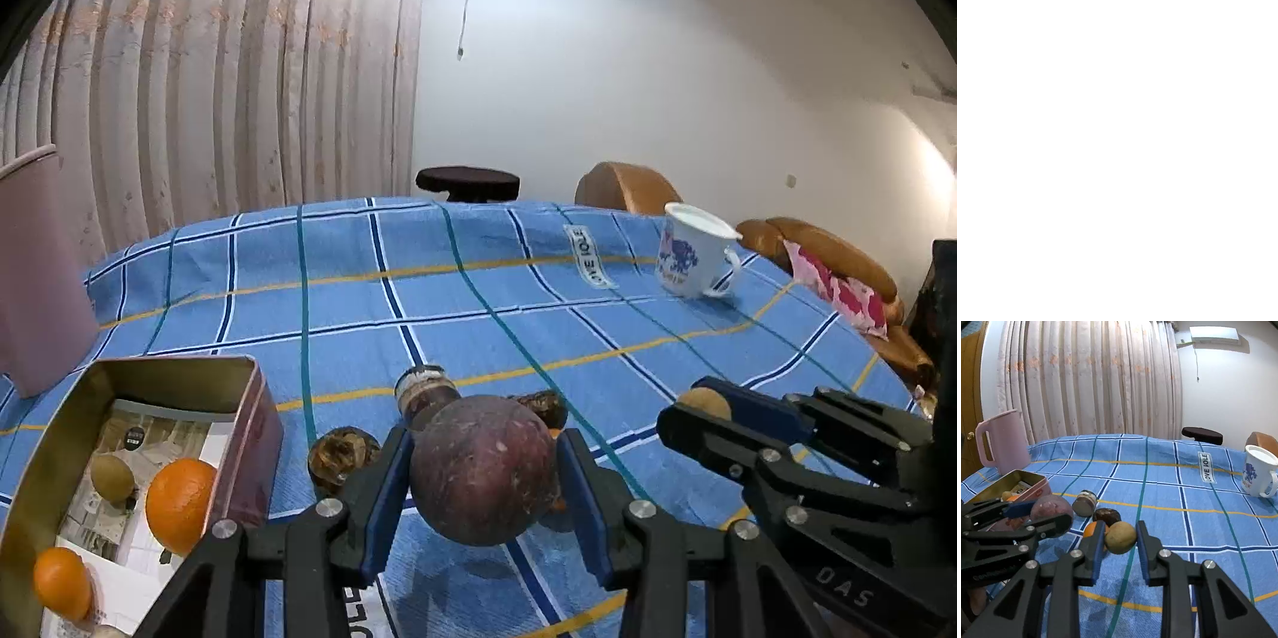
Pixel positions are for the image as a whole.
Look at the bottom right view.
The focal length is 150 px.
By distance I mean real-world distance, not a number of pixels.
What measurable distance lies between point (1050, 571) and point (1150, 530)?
0.517 ft

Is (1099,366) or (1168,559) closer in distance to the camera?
(1168,559)

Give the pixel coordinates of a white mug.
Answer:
(1259, 473)

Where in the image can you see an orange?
[1091,529]

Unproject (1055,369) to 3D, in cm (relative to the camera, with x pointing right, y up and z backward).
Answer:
(-49.0, 85.4, -83.7)

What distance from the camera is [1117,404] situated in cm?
134.9

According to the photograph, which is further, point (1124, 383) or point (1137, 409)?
point (1137, 409)

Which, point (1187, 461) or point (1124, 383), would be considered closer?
point (1187, 461)

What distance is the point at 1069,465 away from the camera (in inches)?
16.39

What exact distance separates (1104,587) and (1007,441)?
500 mm

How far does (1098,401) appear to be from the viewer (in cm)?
125.9

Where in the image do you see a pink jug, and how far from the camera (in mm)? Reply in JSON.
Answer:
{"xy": [1001, 443], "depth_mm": 372}

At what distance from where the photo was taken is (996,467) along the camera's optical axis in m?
0.401

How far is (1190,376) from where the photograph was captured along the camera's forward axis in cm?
183.8

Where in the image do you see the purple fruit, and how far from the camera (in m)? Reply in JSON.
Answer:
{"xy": [1051, 510], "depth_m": 0.136}

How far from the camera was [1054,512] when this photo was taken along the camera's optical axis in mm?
137

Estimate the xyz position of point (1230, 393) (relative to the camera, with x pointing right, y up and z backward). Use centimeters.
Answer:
(170.4, 135.8, -154.3)

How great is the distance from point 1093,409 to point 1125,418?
0.399 m

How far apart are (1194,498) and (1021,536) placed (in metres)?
0.268

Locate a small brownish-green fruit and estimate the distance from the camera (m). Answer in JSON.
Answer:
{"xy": [1120, 537], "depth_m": 0.102}

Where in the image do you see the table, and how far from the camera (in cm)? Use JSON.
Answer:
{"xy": [1172, 497], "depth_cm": 26.1}

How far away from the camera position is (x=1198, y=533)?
0.586 feet

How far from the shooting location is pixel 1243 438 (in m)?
1.686
